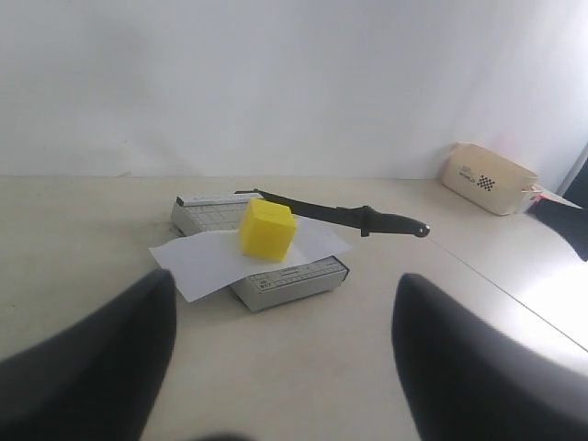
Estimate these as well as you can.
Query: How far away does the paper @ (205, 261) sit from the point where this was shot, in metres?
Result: The depth is 0.575 metres.
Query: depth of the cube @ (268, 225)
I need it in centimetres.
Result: Somewhere near 59.3 centimetres.
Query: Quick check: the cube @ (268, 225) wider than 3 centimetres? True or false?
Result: True
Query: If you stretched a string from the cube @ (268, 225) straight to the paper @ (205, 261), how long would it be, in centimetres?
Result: About 9.5 centimetres.
